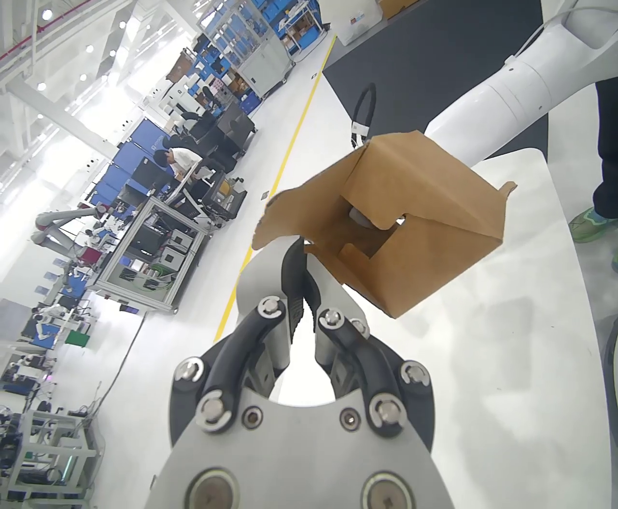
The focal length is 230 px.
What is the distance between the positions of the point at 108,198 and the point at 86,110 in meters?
2.400

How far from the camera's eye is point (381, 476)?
0.170ft

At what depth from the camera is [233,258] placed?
253.3cm

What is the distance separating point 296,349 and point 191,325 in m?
2.168

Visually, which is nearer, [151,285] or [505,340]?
[505,340]

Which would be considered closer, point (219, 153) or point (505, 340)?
point (505, 340)

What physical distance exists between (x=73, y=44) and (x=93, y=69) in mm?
879

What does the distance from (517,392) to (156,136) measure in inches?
335.90

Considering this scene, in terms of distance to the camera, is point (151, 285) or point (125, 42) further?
point (125, 42)

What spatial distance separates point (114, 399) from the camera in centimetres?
279.1

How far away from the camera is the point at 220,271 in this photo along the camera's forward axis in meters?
2.583

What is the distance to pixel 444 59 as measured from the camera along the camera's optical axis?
2.577ft

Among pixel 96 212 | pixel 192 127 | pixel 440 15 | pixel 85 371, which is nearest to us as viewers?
pixel 440 15

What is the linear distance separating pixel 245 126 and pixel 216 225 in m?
2.269

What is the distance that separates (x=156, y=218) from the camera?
3.583 m

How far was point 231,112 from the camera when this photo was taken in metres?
4.139

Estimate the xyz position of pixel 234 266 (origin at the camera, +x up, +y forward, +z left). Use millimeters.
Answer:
(-101, 2425, 696)

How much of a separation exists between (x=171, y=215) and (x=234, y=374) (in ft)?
11.018

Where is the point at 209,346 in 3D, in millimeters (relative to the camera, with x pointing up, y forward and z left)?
(-800, 2044, 824)

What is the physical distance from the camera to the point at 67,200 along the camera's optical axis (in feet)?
18.682

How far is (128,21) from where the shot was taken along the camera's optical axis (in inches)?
206.71

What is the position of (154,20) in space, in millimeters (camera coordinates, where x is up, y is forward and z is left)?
(6407, 5590, 3959)

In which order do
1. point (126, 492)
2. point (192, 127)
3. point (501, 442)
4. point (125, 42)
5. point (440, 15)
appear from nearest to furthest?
1. point (501, 442)
2. point (440, 15)
3. point (126, 492)
4. point (192, 127)
5. point (125, 42)
